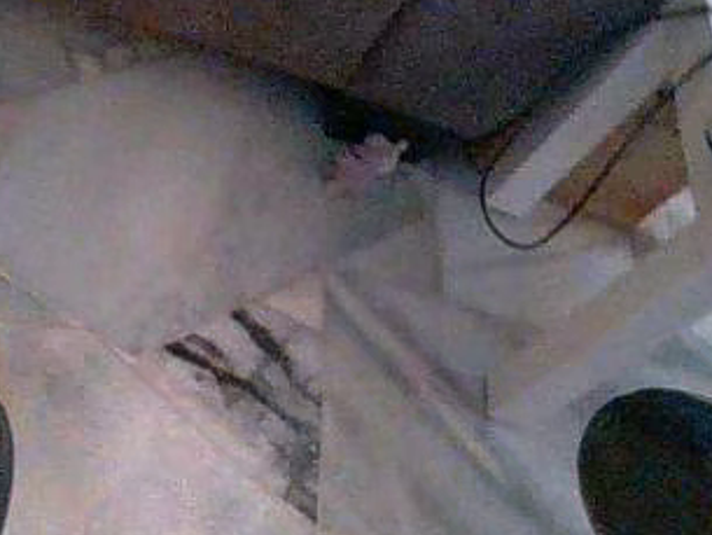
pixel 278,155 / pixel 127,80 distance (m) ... 0.18
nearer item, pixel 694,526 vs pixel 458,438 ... pixel 694,526
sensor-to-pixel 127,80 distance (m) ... 0.97
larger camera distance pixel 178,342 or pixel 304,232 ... pixel 304,232
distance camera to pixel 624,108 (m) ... 1.00
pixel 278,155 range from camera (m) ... 1.02
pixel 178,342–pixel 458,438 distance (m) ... 0.30
